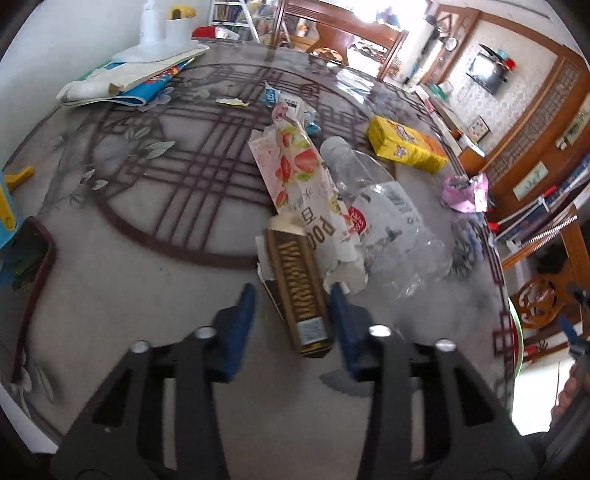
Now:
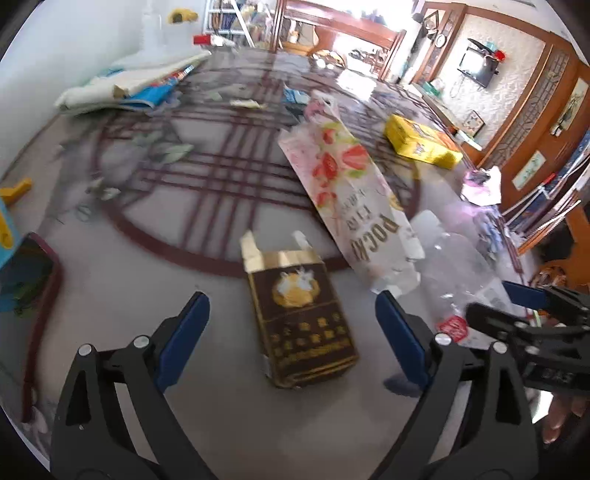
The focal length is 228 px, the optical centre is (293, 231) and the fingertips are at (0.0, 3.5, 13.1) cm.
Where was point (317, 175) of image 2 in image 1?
[279, 175]
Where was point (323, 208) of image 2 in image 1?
[282, 207]
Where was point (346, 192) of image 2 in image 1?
[295, 194]
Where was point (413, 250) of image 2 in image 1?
[345, 253]
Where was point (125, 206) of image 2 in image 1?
[111, 197]
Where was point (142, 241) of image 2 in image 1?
[122, 228]
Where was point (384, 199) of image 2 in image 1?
[325, 202]
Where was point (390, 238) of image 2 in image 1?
[327, 240]
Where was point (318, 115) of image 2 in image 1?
[280, 119]
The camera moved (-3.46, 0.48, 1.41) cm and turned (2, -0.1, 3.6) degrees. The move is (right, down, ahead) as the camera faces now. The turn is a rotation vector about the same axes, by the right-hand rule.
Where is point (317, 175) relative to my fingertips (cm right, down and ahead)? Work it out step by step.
Same point in image 1: (279, 175)
Lens distortion: small
With the camera's turn undone = (279, 175) rotated by (-2, 0.1, -3.6) degrees = (276, 184)
Parallax in x = 276 - 317 = -41 px
Pixels from centre = 276 - 293 = -17 px
Depth = (focal length × move right - pixels from centre × move ahead) / parallax = (228 × (-3.46) - (-17) × 1.41) / (-41) = (-788.88 - (-23.97)) / (-41) = -764.91 / (-41) = 18.7 cm
Right of the camera = (x - centre x) × depth / focal length = (317 - 293) × 18.7 / 228 = 2.0 cm
Down from the camera = (y - centre y) × depth / focal length = (175 - 231) × 18.7 / 228 = -4.6 cm
Offset = (right, down, depth) - fingertips = (2.0, -4.6, 18.7) - (0.0, 3.5, 13.1) = (2.0, -8.1, 5.6) cm
Would the fingertips close on that exact spot? no
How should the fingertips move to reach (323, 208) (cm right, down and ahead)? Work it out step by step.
Same point in image 1: (282, 207)
Lens distortion: small
With the camera's turn undone = (282, 207) rotated by (-2, 0.1, -3.6) degrees = (281, 216)
Parallax in x = 281 - 323 = -42 px
Pixels from centre = 281 - 293 = -12 px
Depth = (focal length × move right - pixels from centre × move ahead) / parallax = (228 × (-3.46) - (-12) × 1.41) / (-42) = (-788.88 - (-16.92)) / (-42) = -771.96 / (-42) = 18.4 cm
Right of the camera = (x - centre x) × depth / focal length = (323 - 293) × 18.4 / 228 = 2.4 cm
Down from the camera = (y - centre y) × depth / focal length = (208 - 231) × 18.4 / 228 = -1.9 cm
Offset = (right, down, depth) - fingertips = (2.4, -1.9, 18.4) - (0.0, 3.5, 13.1) = (2.4, -5.4, 5.3) cm
Would the fingertips close on that exact spot? no
